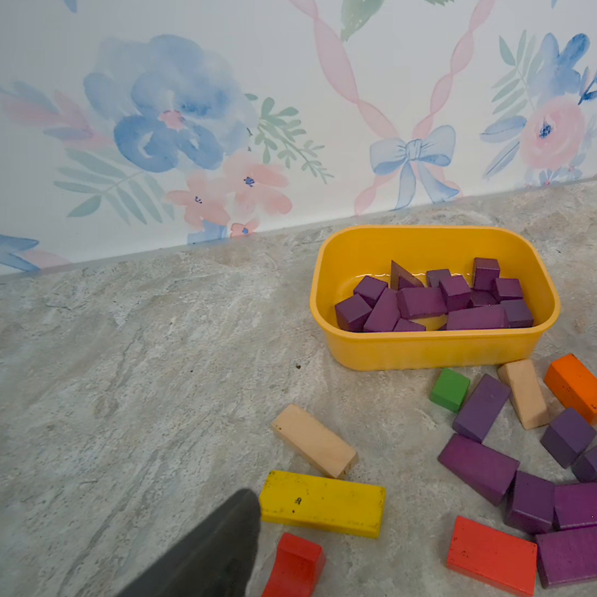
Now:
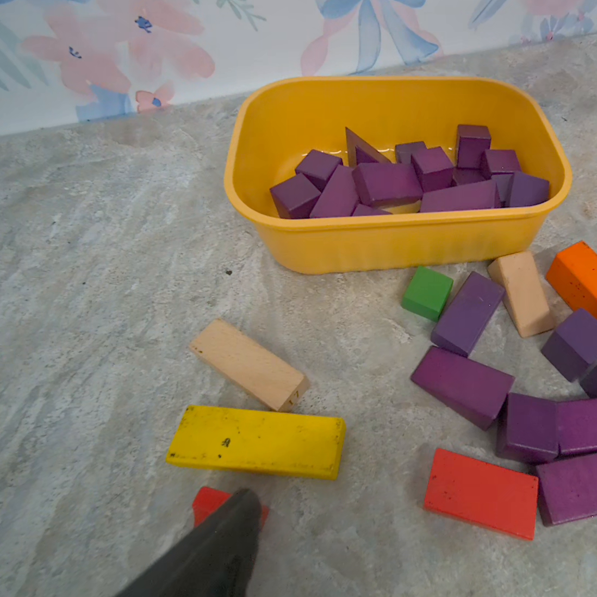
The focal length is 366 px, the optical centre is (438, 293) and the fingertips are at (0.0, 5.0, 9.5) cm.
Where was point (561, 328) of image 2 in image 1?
[555, 423]
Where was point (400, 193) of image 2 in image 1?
[431, 309]
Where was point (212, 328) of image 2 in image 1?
[288, 411]
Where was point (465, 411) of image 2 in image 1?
[480, 488]
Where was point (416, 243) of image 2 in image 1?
[442, 350]
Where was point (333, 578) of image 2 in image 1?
out of view
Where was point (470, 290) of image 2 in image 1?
[484, 389]
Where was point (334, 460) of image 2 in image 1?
[378, 520]
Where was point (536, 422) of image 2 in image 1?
[536, 495]
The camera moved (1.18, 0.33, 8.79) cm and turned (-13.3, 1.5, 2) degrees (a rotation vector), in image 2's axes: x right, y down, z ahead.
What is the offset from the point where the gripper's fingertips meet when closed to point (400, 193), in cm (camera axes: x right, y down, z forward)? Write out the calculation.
In image 1: (431, 309)
Lens distortion: small, but non-square pixels can throw off triangulation
Estimated depth ≈ 30.3 cm
Right of the camera ≈ -3.1 cm
Down from the camera ≈ -7.7 cm
From the fingertips = (right, down, depth) - fingertips = (-3.1, -7.7, 30.3) - (0.0, 5.0, 9.5) = (-3.1, -12.7, 20.8) cm
If I closed now, would that point be between the fingertips? no
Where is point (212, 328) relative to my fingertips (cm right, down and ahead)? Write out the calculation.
In image 1: (288, 411)
Lens distortion: small
With the camera's turn undone = (288, 411) rotated by (13.3, -1.5, -2) degrees = (287, 328)
Disparity in x = 287 - 212 = 75 px
Pixels from centre = 287 - 438 = -151 px
Depth = (focal length * move right - pixels from centre * move ahead) / disparity = (366 * 1.18 - (-151) * 8.79) / 75 = (431.88 - (-1327.29)) / 75 = 1759.17 / 75 = 23.5 cm
Right of the camera = (x - centre x) * depth / focal length = (212 - 438) * 23.5 / 366 = -14.5 cm
Down from the camera = (y - centre y) * depth / focal length = (328 - 293) * 23.5 / 366 = 2.2 cm
From the fingertips = (right, down, depth) - fingertips = (-14.5, 2.2, 23.5) - (0.0, 5.0, 9.5) = (-14.5, -2.8, 14.0) cm
If I closed now, would that point be between the fingertips? no
